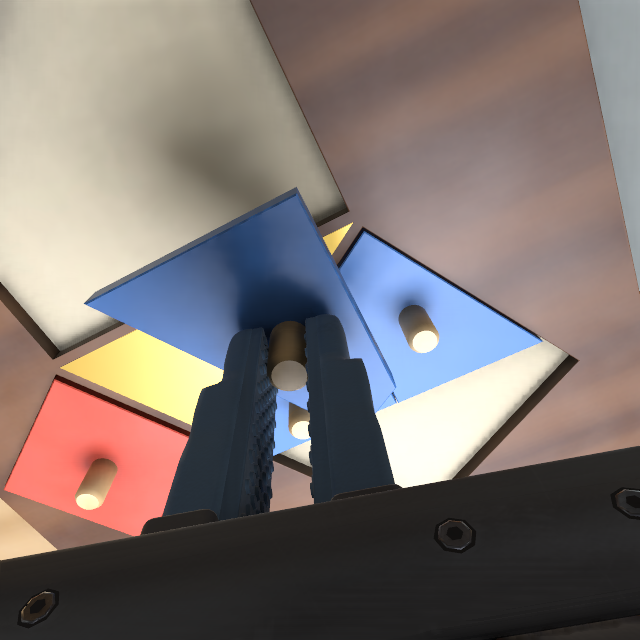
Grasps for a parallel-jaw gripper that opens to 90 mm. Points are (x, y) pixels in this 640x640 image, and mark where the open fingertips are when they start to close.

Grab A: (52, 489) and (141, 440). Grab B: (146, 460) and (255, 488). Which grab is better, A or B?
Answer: A

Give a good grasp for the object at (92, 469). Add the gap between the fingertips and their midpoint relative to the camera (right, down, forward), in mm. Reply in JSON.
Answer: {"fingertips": [[44, 455], [157, 488]], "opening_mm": 56, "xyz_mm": [-109, 76, 241]}

